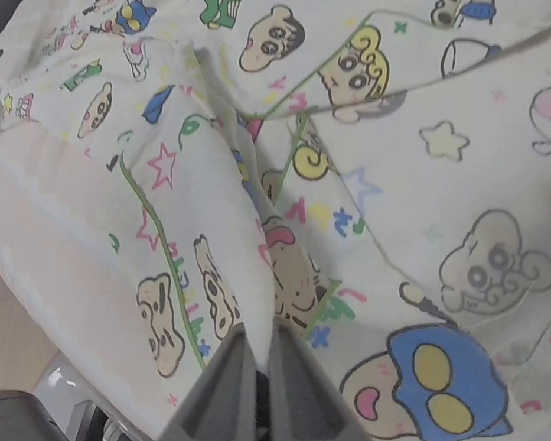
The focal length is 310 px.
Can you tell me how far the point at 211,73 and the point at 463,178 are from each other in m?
0.159

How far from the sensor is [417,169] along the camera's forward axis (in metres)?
0.129

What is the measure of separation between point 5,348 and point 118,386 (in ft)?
3.942

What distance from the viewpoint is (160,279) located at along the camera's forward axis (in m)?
0.160

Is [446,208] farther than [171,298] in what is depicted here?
No

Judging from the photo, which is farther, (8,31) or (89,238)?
(8,31)

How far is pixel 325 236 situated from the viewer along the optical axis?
0.444 ft

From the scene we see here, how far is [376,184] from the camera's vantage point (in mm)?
134

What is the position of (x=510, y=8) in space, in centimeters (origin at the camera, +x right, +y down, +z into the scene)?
(11.7, -9.5, 10.4)

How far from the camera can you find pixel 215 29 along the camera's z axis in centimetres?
19.8

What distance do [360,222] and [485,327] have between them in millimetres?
68

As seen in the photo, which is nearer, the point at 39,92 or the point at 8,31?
the point at 39,92

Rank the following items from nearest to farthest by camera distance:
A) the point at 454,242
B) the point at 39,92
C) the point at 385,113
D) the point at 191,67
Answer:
the point at 454,242 → the point at 385,113 → the point at 191,67 → the point at 39,92

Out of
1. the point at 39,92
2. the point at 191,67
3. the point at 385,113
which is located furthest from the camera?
the point at 39,92

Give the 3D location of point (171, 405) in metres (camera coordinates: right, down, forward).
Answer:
(-0.055, 0.104, 0.155)

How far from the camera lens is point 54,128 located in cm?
22.9

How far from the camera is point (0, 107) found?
0.339 metres

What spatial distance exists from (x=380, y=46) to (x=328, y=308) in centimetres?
13.0

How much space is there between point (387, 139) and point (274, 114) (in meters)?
0.060

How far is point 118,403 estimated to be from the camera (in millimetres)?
172

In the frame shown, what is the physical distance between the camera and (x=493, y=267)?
4.40 inches

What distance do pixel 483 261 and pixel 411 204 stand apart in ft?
0.125

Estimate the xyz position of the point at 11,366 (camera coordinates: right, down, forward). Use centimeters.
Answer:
(-92.1, 57.1, 84.0)
